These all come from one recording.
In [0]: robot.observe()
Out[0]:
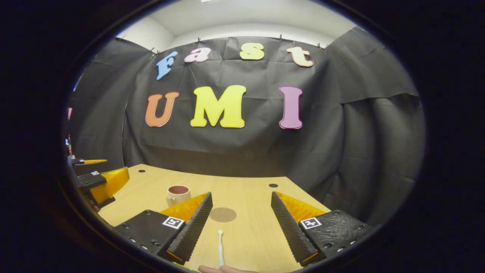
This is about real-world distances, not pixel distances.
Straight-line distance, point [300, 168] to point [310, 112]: 43 cm.
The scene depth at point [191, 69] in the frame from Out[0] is 76 cm.
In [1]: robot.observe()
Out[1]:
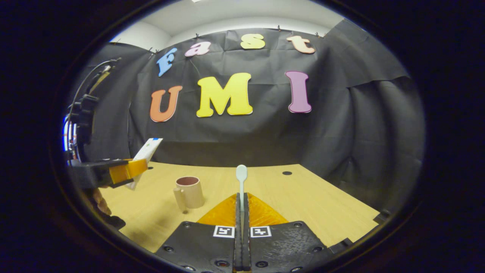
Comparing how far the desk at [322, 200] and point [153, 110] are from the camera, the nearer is the desk at [322, 200].
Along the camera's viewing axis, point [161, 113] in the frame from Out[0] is 77 cm out.
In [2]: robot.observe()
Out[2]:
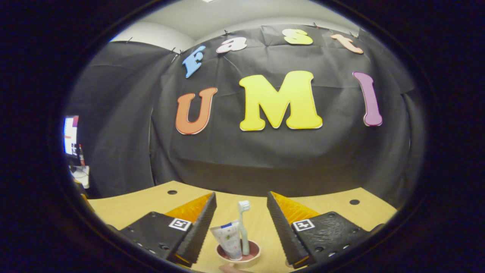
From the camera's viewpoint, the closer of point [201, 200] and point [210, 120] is point [201, 200].
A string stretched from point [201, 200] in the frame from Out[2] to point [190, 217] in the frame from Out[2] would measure 4 cm.
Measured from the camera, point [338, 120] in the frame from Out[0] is 66 cm away.
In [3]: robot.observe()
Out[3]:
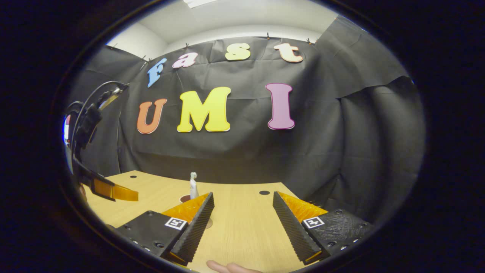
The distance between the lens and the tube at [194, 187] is 28 cm.
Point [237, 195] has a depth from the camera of 54 cm.
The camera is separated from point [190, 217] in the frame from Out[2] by 8 cm.
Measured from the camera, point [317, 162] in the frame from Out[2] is 43 cm away.
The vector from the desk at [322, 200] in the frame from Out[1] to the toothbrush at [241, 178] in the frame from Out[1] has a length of 37 cm.
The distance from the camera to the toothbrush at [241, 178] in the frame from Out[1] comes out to 15 cm.
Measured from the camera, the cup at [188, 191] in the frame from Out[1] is 29 cm away.
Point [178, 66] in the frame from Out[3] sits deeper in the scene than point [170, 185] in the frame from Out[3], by 18 cm.
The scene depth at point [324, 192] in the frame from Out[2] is 43 cm.
